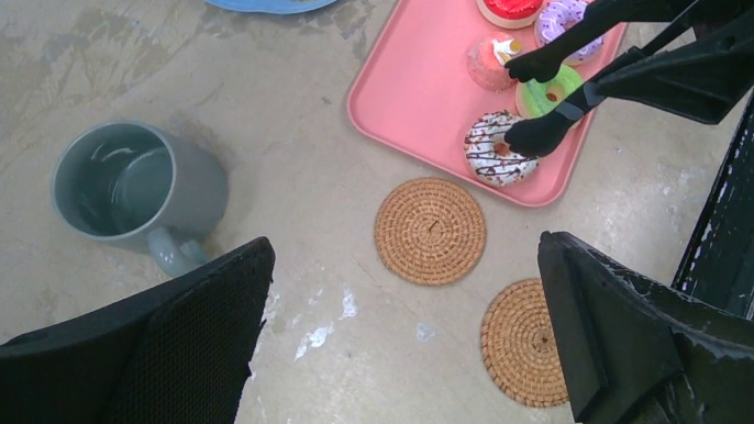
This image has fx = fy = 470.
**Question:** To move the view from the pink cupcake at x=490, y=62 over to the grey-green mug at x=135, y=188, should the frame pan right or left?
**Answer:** Left.

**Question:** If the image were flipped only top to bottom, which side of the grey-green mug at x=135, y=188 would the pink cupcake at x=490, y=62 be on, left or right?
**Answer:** Right.

